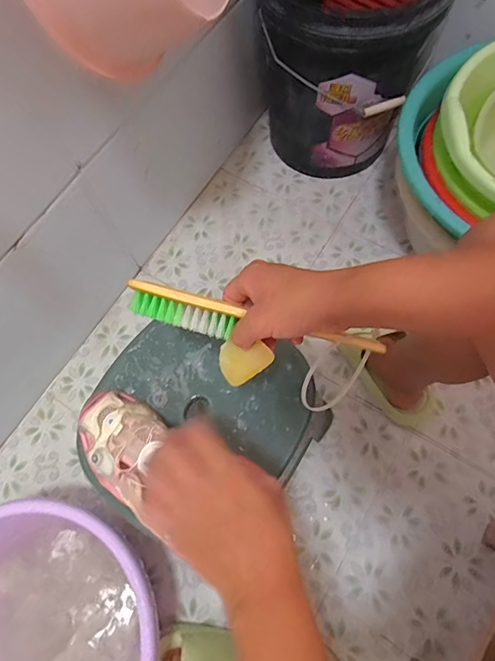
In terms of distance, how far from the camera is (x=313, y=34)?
652 mm

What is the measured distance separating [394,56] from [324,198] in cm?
32.3

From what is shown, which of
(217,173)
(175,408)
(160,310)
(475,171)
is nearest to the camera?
(160,310)

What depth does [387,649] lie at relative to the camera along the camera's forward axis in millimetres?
658

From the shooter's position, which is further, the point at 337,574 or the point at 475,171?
the point at 337,574

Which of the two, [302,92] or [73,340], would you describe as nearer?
[302,92]

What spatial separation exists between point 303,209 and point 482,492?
0.638 metres

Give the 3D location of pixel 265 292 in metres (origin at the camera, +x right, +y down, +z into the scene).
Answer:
(0.013, -0.029, 0.317)

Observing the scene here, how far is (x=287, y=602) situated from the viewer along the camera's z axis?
274 mm

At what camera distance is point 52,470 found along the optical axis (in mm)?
766

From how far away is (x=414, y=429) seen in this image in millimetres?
759

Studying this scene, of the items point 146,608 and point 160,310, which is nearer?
point 160,310

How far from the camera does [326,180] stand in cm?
97.0

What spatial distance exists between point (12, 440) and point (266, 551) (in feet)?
2.233

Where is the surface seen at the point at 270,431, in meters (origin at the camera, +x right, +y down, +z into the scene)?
(0.026, 0.116, 0.499)

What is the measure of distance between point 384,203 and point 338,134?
0.204 metres

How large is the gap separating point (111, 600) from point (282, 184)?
846mm

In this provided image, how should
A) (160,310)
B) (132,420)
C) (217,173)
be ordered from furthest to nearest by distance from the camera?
(217,173) → (132,420) → (160,310)

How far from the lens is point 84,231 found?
734mm

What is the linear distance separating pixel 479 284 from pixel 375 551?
590 mm

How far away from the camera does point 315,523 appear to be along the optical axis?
2.346 feet

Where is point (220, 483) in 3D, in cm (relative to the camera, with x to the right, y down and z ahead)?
(-1.9, 10.7, 30.2)

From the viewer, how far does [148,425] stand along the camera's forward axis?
0.452m
